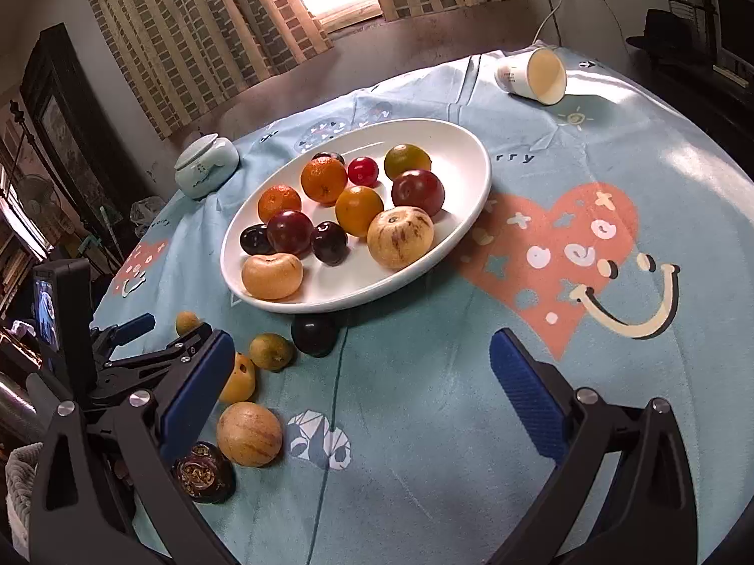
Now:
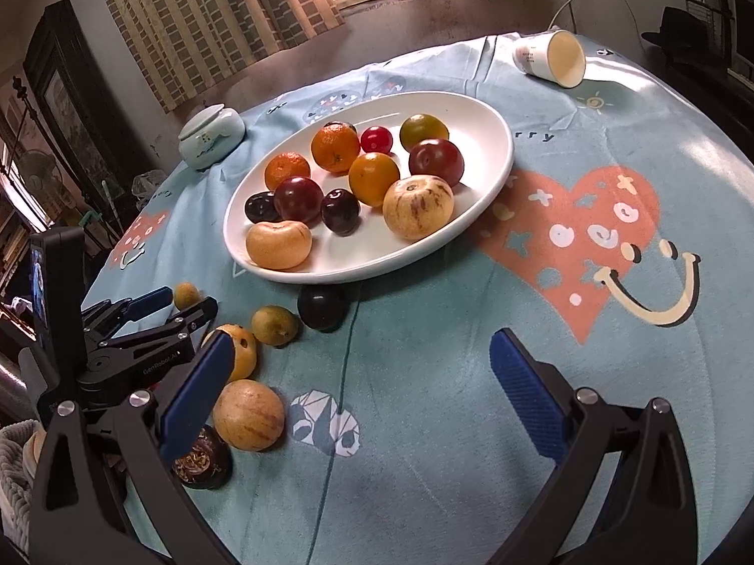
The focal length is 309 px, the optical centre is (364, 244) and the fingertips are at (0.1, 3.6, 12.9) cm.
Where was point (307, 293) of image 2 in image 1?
[299, 321]
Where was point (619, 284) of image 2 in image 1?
[595, 300]
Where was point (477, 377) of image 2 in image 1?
[456, 394]
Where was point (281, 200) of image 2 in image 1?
[273, 233]
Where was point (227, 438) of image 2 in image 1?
[229, 455]
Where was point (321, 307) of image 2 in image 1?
[313, 334]
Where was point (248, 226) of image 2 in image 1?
[243, 258]
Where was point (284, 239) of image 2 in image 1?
[277, 272]
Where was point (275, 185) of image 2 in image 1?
[268, 218]
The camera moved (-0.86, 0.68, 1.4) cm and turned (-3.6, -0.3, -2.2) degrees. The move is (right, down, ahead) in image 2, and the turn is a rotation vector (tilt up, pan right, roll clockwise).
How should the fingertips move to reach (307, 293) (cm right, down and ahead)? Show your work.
Match in image 1: (299, 321)
Lens distortion: small
Corrected for the turn = (299, 321) rotated by (3.6, 0.3, 2.2) degrees = (299, 298)
Disparity in x = 299 − 307 = -8 px, too small to triangulate
Estimated depth ≈ 18.5 cm
Right of the camera = (x − centre x) × depth / focal length = (307 − 364) × 18.5 / 309 = -3.4 cm
Down from the camera = (y − centre y) × depth / focal length = (293 − 244) × 18.5 / 309 = 2.9 cm
From the fingertips = (right, down, depth) − fingertips = (-3.4, 2.9, 18.5) − (0.1, 3.6, 12.9) = (-3.5, -0.7, 5.6) cm
Is that point where the fingertips would close? no
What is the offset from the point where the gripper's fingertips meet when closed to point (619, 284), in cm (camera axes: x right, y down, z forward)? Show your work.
Match in image 1: (595, 300)
Lens distortion: too large to triangulate
Estimated depth ≈ 12.6 cm
Right of the camera ≈ 14.1 cm
Down from the camera ≈ 2.2 cm
From the fingertips = (right, down, depth) − fingertips = (14.1, 2.2, 12.6) − (0.1, 3.6, 12.9) = (14.0, -1.4, -0.3) cm
Is that point where the fingertips would close? no
